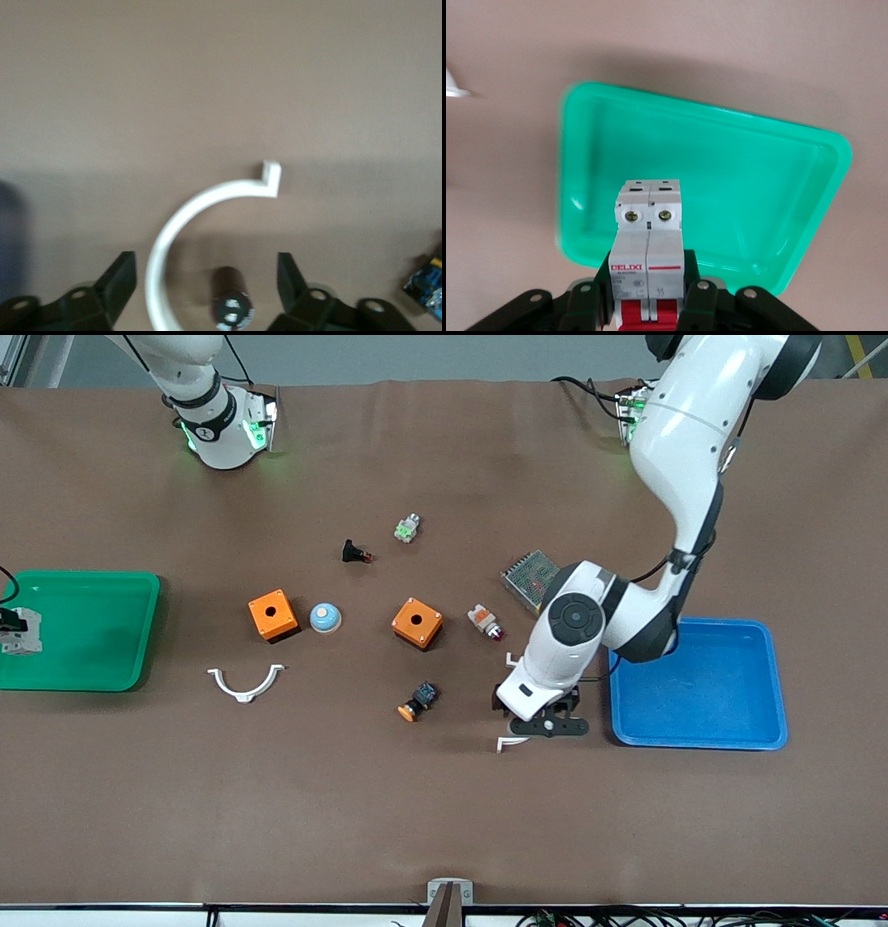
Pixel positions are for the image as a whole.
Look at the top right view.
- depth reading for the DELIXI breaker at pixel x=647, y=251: 13.1 centimeters
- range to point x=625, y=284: 12.9 centimeters
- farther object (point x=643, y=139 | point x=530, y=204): point x=530, y=204
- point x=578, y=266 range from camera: 44.1 centimeters
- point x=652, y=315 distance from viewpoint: 13.2 centimeters
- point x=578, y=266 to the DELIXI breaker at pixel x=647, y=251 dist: 36.1 centimeters
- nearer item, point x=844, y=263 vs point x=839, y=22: point x=839, y=22
